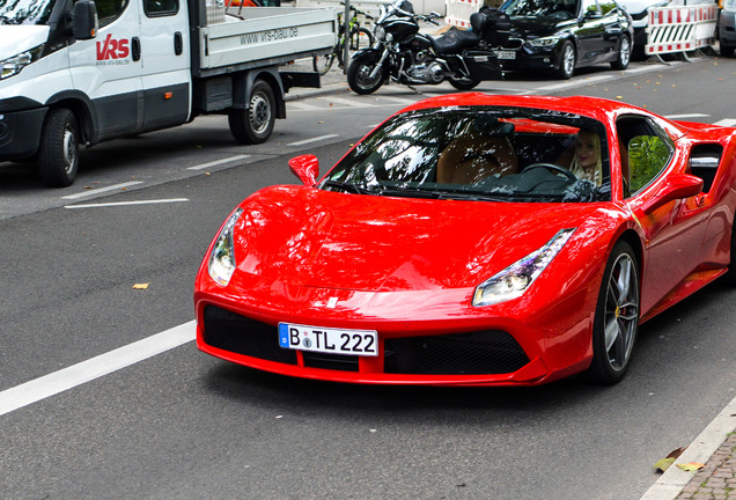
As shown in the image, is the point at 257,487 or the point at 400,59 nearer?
the point at 257,487

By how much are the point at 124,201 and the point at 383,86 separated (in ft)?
36.7

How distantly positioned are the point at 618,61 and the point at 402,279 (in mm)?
20054

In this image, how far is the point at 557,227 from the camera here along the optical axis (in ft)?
17.0

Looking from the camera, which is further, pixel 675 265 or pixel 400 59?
pixel 400 59

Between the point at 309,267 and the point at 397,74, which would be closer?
the point at 309,267

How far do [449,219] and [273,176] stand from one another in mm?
6598

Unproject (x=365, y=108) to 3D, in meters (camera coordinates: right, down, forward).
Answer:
(-0.04, -2.12, 17.95)

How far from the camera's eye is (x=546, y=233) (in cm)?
514

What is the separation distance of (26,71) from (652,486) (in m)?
8.23

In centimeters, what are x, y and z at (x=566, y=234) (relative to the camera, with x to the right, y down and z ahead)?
(85, -7, 513)

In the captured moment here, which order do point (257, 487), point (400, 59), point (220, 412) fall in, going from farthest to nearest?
point (400, 59) > point (220, 412) > point (257, 487)

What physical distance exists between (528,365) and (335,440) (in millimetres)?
837

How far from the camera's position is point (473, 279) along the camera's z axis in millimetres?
4891

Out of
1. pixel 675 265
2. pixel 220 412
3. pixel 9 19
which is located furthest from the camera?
pixel 9 19

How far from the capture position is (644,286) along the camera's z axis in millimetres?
5711

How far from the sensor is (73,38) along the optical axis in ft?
37.1

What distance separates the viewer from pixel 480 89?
20.7 m

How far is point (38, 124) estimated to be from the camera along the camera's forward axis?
35.9 ft

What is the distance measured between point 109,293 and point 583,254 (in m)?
3.24

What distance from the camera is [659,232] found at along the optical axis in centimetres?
587

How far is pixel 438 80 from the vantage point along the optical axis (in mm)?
19844

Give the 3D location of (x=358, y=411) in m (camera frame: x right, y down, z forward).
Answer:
(-0.04, 0.68, 5.01)
